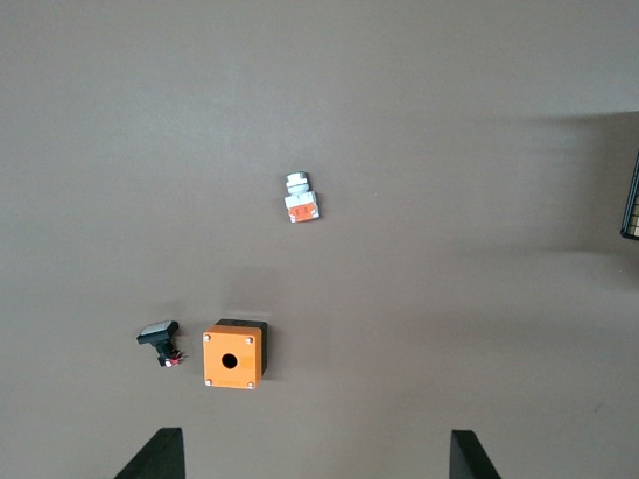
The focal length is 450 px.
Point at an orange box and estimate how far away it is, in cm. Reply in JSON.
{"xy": [233, 343], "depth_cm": 60.0}
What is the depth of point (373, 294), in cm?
63.4
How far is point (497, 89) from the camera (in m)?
0.563
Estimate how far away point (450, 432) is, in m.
0.671
